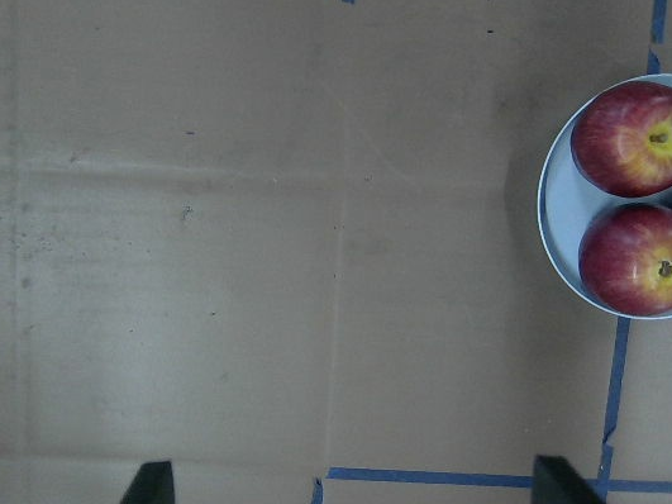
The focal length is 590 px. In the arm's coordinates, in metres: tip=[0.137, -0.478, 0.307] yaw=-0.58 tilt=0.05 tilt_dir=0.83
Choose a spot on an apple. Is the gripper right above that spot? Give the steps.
Apple: at (637, 139)
Where the gripper would land: (319, 311)
Offset right in the picture ≈ 0.208 m
Offset up in the picture ≈ 0.119 m
Picture right, in the arm's axes = (cos(yaw), sin(yaw)) = (cos(-0.58), sin(-0.58)) = (0.836, -0.548)
Picture up, in the arm's axes = (-sin(yaw), cos(yaw)) = (0.548, 0.836)
Move = offset right × picture right + offset up × picture up = 0.208 × (0.836, -0.548) + 0.119 × (0.548, 0.836) = (0.239, -0.015) m
New position = tip + move = (0.137, -0.478) + (0.239, -0.015) = (0.376, -0.493) m
Distance to move = √(0.239² + (-0.015)²) = 0.239 m
Lined up (within 0.02 m)? 0.239 ≥ 0.02, so no
